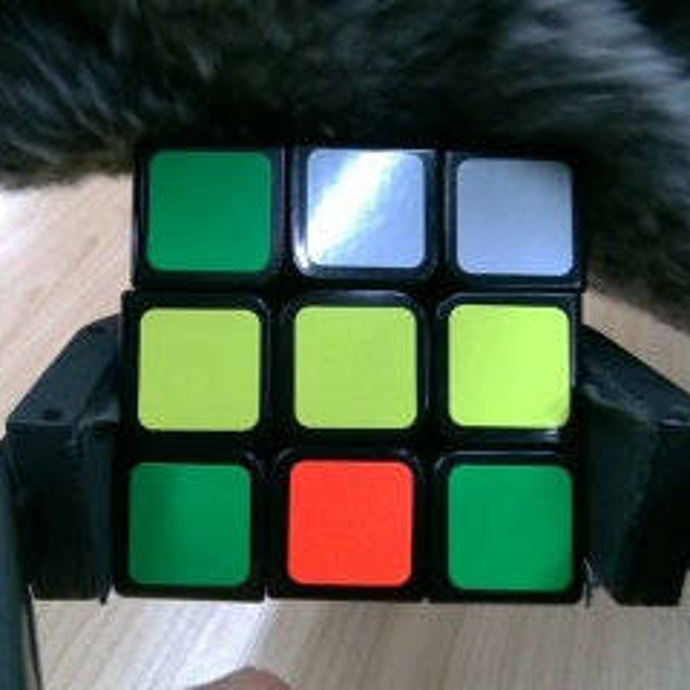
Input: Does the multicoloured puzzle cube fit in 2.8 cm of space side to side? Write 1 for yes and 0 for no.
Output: 0
